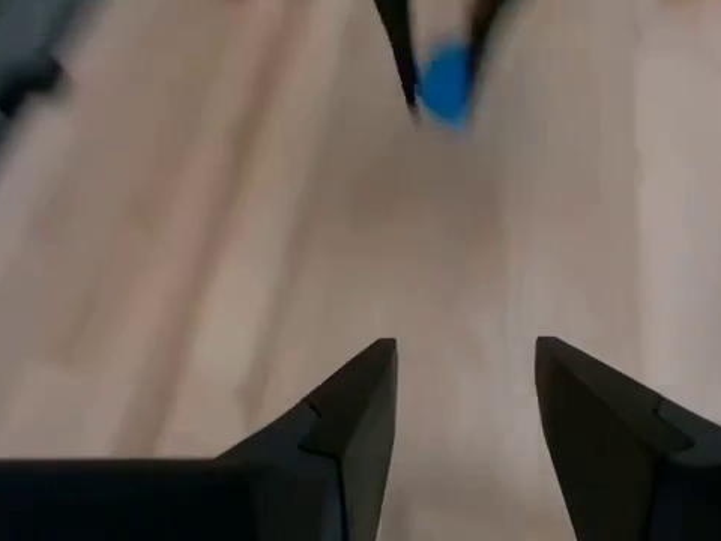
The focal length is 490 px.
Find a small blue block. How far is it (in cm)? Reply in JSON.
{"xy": [442, 90], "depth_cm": 23.4}
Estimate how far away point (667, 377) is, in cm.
23.2
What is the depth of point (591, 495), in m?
0.079
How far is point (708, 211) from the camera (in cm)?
26.6
